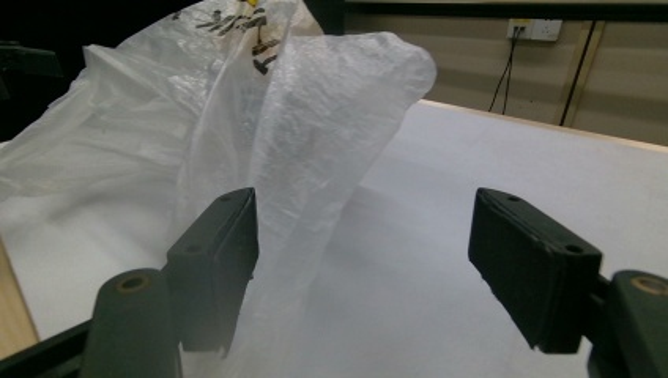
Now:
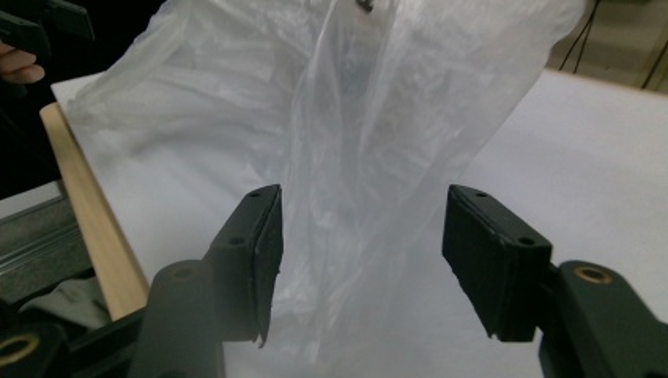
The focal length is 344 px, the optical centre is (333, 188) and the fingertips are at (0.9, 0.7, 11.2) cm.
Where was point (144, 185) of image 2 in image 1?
[59, 251]
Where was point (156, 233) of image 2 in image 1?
[66, 304]
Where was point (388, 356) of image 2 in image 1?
out of view
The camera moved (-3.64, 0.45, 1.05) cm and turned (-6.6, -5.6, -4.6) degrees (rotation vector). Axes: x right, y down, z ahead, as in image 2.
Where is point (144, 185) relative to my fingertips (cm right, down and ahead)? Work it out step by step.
In image 1: (59, 251)
Lens distortion: small
Corrected for the turn = (59, 251) rotated by (6.6, 5.6, 4.6) degrees = (110, 189)
Disparity in x = 110 - 144 = -34 px
Pixels from centre = 110 - 333 = -223 px
Depth = (focal length * move right - pixels from centre * move ahead) / disparity = (344 * (-3.64) - (-223) * 1.05) / (-34) = (-1252.16 - (-234.15)) / (-34) = -1018.01 / (-34) = 29.9 cm
Right of the camera ≈ -16.6 cm
Down from the camera ≈ -0.3 cm
From the fingertips = (right, down, depth) - fingertips = (-16.6, -0.3, 29.9) - (0.9, 0.7, 11.2) = (-17.5, -1.0, 18.7) cm
Between the fingers? no
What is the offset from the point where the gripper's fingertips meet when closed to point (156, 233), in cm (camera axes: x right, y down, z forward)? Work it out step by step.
In image 1: (66, 304)
Lens distortion: small
Corrected for the turn = (66, 304) rotated by (6.6, 5.6, 4.6) degrees = (116, 237)
Disparity in x = 116 - 156 = -40 px
Pixels from centre = 116 - 333 = -217 px
Depth = (focal length * move right - pixels from centre * move ahead) / disparity = (344 * (-3.64) - (-217) * 1.05) / (-40) = (-1252.16 - (-227.85)) / (-40) = -1024.31 / (-40) = 25.6 cm
Right of the camera = (x - centre x) * depth / focal length = (156 - 333) * 25.6 / 344 = -13.2 cm
Down from the camera = (y - centre y) * depth / focal length = (233 - 188) * 25.6 / 344 = 3.3 cm
From the fingertips = (right, down, depth) - fingertips = (-13.2, 3.3, 25.6) - (0.9, 0.7, 11.2) = (-14.1, 2.6, 14.4) cm
Between the fingers? no
